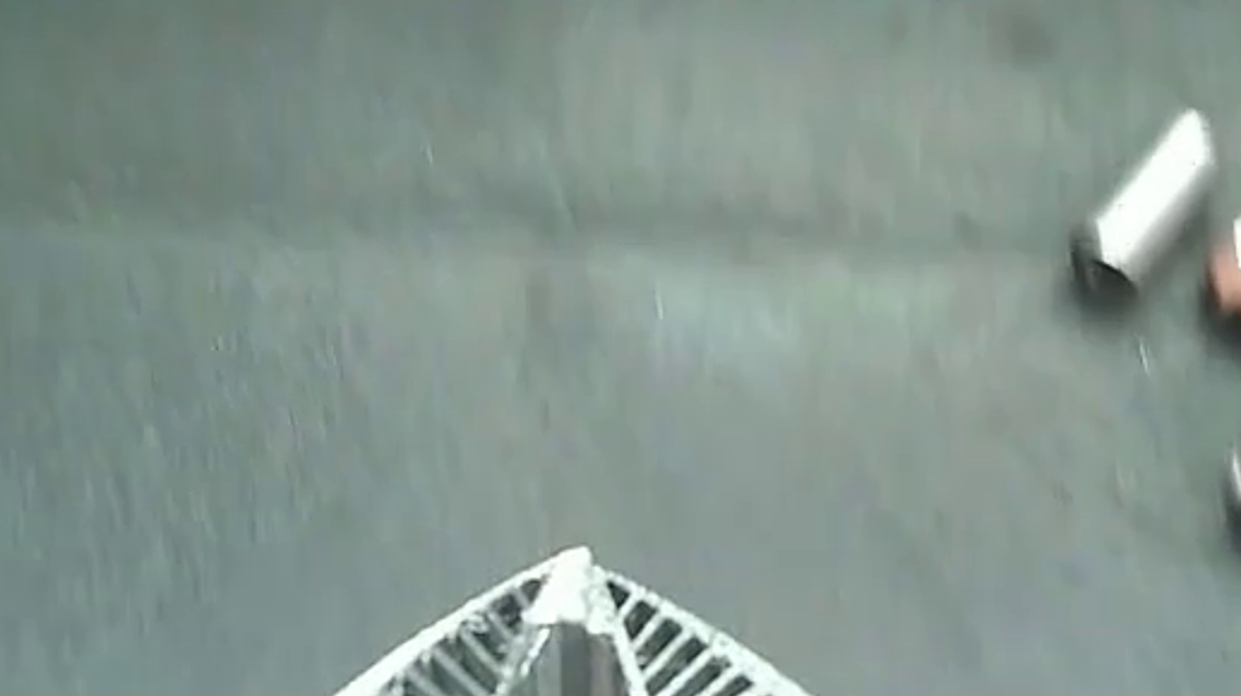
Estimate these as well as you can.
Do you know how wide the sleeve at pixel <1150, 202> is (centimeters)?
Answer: Maybe 1.8 centimeters.
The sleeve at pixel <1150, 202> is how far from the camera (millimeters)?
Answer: Somewhere near 240 millimeters.
